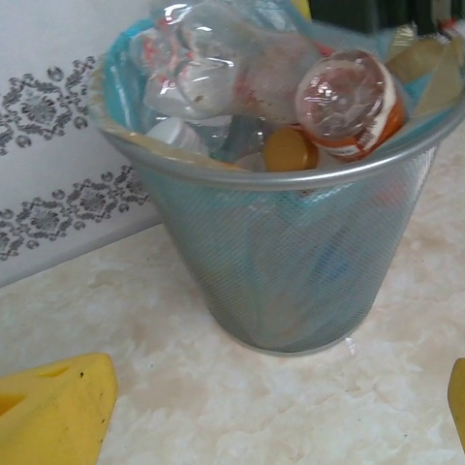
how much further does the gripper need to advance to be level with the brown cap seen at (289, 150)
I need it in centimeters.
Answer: About 21.0 cm.
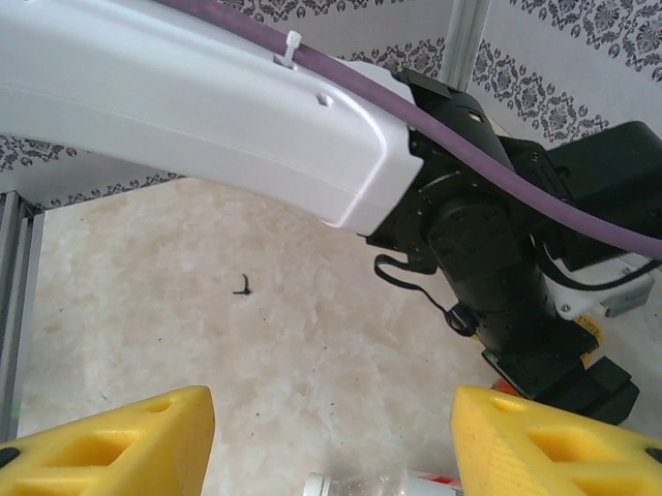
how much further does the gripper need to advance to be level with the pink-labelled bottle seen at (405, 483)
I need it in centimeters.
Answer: About 12.0 cm.
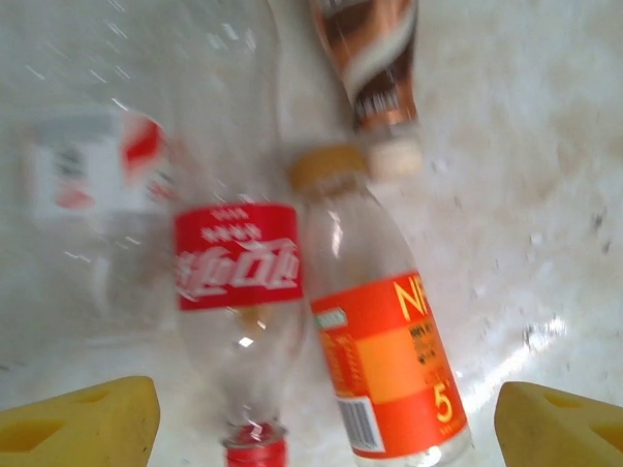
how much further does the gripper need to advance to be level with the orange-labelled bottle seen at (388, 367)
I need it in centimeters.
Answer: About 6.8 cm.
